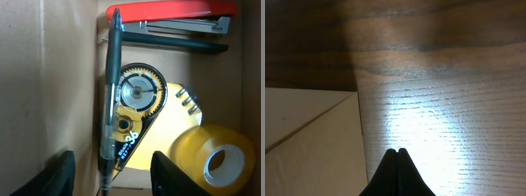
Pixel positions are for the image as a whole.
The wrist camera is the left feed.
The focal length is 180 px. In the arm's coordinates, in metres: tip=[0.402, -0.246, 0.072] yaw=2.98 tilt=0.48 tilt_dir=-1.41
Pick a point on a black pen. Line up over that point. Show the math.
Black pen: pixel (113, 80)
Spot straight below the gripper: (119, 139)
Error right in the picture ≈ -0.002 m
Error up in the picture ≈ 0.044 m
Picture right, in the arm's axes = (cos(yaw), sin(yaw)) = (cos(2.98), sin(2.98)) = (-0.987, 0.161)
Picture up, in the arm's axes = (-sin(yaw), cos(yaw)) = (-0.161, -0.987)
Move = error right × picture right + error up × picture up = -0.002 × (-0.987, 0.161) + 0.044 × (-0.161, -0.987) = (-0.005, -0.044) m
Target = tip + move = (0.402, -0.246) + (-0.005, -0.044) = (0.397, -0.290) m
Distance to move = √((-0.005)² + (-0.044)²) = 0.044 m
Lined up before the move (within 0.02 m)? 0.044 ≥ 0.02, so no
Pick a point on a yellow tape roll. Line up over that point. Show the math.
Yellow tape roll: pixel (211, 158)
Spot straight below the gripper: (119, 139)
Error right in the picture ≈ 0.071 m
Error up in the picture ≈ -0.013 m
Picture right, in the arm's axes = (cos(yaw), sin(yaw)) = (cos(2.98), sin(2.98)) = (-0.987, 0.161)
Picture up, in the arm's axes = (-sin(yaw), cos(yaw)) = (-0.161, -0.987)
Move = error right × picture right + error up × picture up = 0.071 × (-0.987, 0.161) + (-0.013) × (-0.161, -0.987) = (-0.068, 0.024) m
Target = tip + move = (0.402, -0.246) + (-0.068, 0.024) = (0.334, -0.222) m
Distance to move = √((-0.068)² + 0.024²) = 0.072 m
Lined up before the move (within 0.02 m)? 0.072 ≥ 0.02, so no
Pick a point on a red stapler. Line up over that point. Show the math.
Red stapler: pixel (171, 10)
Spot straight below the gripper: (119, 139)
Error right in the picture ≈ 0.037 m
Error up in the picture ≈ 0.097 m
Picture right, in the arm's axes = (cos(yaw), sin(yaw)) = (cos(2.98), sin(2.98)) = (-0.987, 0.161)
Picture up, in the arm's axes = (-sin(yaw), cos(yaw)) = (-0.161, -0.987)
Move = error right × picture right + error up × picture up = 0.037 × (-0.987, 0.161) + 0.097 × (-0.161, -0.987) = (-0.052, -0.090) m
Target = tip + move = (0.402, -0.246) + (-0.052, -0.090) = (0.350, -0.336) m
Distance to move = √((-0.052)² + (-0.090)²) = 0.104 m
Lined up before the move (within 0.02 m)? 0.104 ≥ 0.02, so no
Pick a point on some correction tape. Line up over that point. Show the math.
Correction tape: pixel (136, 104)
Spot straight below the gripper: (119, 139)
Error right in the picture ≈ 0.013 m
Error up in the picture ≈ 0.027 m
Picture right, in the arm's axes = (cos(yaw), sin(yaw)) = (cos(2.98), sin(2.98)) = (-0.987, 0.161)
Picture up, in the arm's axes = (-sin(yaw), cos(yaw)) = (-0.161, -0.987)
Move = error right × picture right + error up × picture up = 0.013 × (-0.987, 0.161) + 0.027 × (-0.161, -0.987) = (-0.017, -0.025) m
Target = tip + move = (0.402, -0.246) + (-0.017, -0.025) = (0.385, -0.271) m
Distance to move = √((-0.017)² + (-0.025)²) = 0.030 m
Lined up before the move (within 0.02 m)? 0.030 ≥ 0.02, so no
